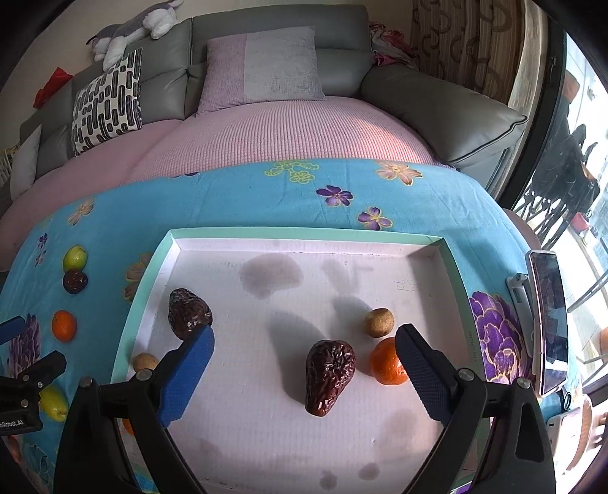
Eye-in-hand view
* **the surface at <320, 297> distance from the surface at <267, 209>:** 13.4 centimeters.
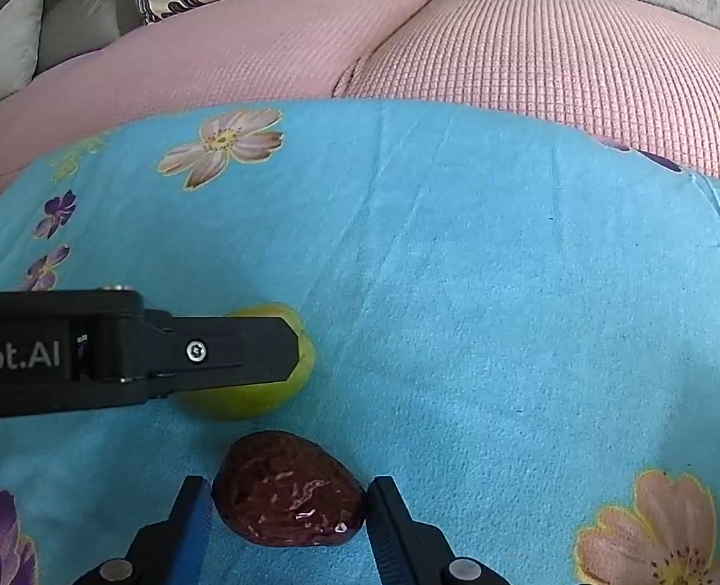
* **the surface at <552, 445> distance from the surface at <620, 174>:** 14.7 centimeters.
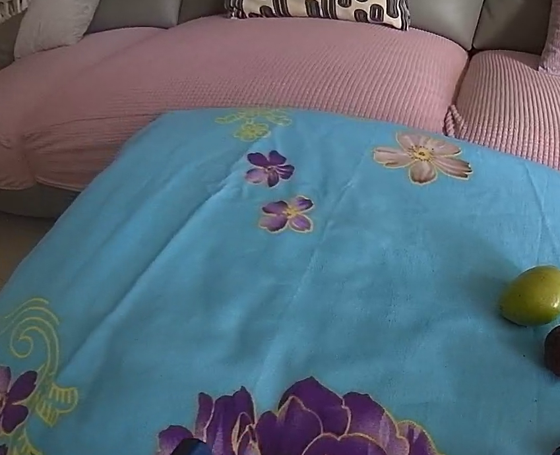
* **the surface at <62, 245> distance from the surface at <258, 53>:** 43.4 centimeters.
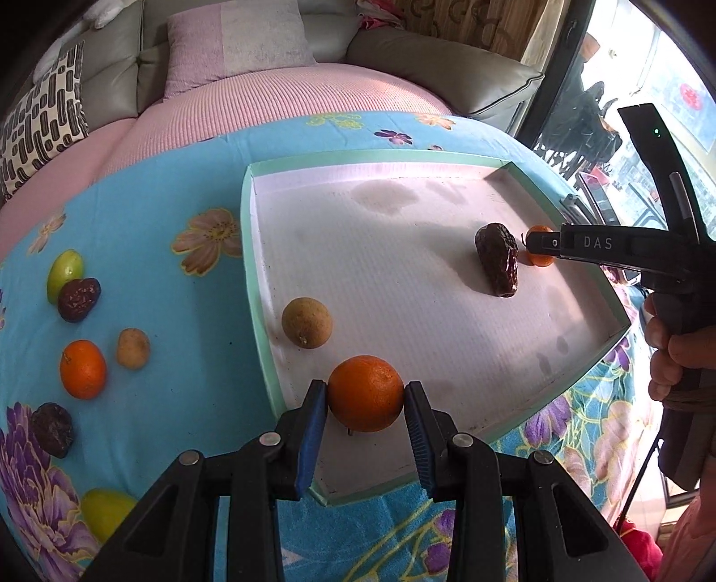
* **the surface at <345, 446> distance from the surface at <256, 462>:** 6.8 centimeters.
